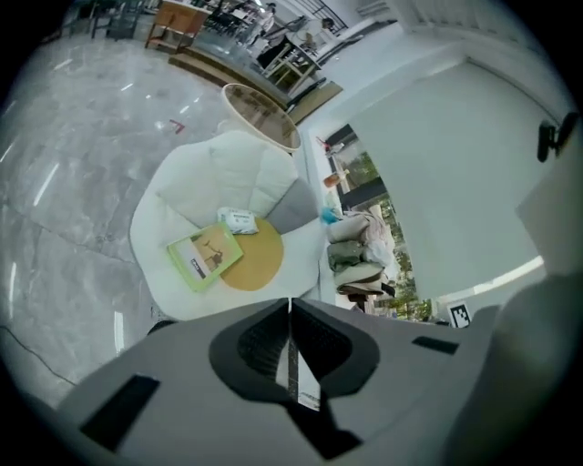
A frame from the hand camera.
Which is closer: the point at [220, 258], the point at [204, 117]?

the point at [220, 258]

I need to know which is nearer the camera, the point at [303, 121] or the point at [196, 265].

the point at [196, 265]

How much further from the camera does the point at [250, 151] appear to be than the point at [202, 278]? A rough figure will do.

176 mm

How far away does the point at [314, 146] sit from the point where this was shot? A rough figure will do.

1251 mm

Say how far the point at [204, 117] is from the point at [220, 258]. A rough figure will do.

1270 mm

